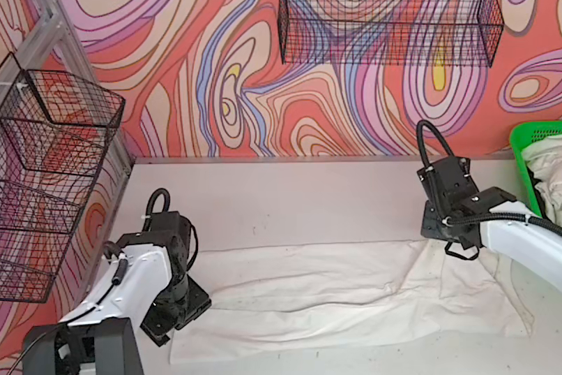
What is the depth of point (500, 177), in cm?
121.2
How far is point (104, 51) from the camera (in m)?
1.041
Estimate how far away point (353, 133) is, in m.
1.241
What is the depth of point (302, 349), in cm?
92.6
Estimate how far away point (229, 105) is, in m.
1.170
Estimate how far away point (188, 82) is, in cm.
111.8
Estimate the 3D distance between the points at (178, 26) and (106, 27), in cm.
13.8
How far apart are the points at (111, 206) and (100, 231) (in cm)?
7.6
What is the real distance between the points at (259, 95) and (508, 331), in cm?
72.3
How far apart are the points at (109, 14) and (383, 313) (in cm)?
78.0
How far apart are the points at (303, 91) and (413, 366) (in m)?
0.627
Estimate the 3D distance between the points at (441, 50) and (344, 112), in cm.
26.3
